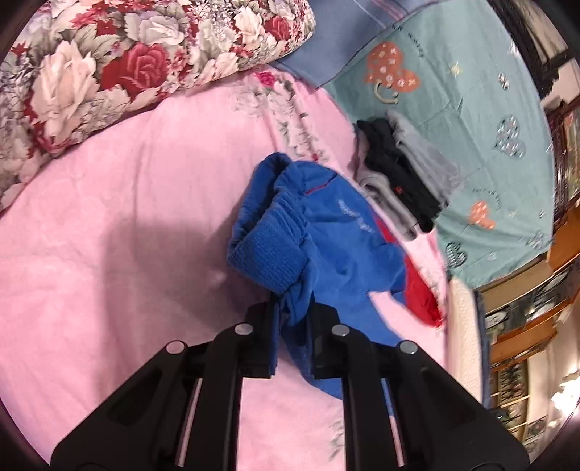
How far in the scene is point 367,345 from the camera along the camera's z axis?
0.216ft

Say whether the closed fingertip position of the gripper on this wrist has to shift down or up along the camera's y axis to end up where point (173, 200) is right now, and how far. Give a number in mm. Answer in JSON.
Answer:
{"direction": "up", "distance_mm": 63}

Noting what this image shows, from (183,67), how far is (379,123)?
1.435 feet

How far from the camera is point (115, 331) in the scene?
0.11 meters

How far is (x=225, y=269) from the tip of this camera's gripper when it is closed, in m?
0.09

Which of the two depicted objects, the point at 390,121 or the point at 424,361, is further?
the point at 390,121

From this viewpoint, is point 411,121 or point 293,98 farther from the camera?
point 411,121

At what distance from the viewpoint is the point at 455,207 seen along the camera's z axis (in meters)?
0.59

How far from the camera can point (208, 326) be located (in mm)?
163

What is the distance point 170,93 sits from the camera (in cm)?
20.1

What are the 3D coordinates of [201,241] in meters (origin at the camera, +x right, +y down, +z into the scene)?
(-0.080, 0.010, 0.192)

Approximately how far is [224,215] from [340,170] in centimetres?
27.2

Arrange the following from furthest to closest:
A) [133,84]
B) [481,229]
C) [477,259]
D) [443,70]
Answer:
1. [477,259]
2. [481,229]
3. [443,70]
4. [133,84]

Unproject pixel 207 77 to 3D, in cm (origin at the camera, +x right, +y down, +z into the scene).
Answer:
(-11.1, -20.6, 23.4)

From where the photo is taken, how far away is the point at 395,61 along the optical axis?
1.295 feet

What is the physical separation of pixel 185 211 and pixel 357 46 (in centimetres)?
50.3

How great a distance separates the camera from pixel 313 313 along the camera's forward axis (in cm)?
9.0

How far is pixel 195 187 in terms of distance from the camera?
0.680ft

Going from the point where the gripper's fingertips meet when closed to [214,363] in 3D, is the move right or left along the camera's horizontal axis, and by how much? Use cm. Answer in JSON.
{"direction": "left", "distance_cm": 2.3}

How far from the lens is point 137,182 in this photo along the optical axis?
0.16 m

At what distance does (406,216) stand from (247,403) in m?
0.47

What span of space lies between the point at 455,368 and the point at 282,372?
76.8 centimetres

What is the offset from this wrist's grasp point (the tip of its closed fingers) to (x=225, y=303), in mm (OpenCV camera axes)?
(-56, 29, 52)

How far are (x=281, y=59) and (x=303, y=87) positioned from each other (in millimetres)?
90

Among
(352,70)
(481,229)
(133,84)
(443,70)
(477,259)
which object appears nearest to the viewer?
(133,84)

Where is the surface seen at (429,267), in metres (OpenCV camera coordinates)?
(0.448, 0.121, 0.612)
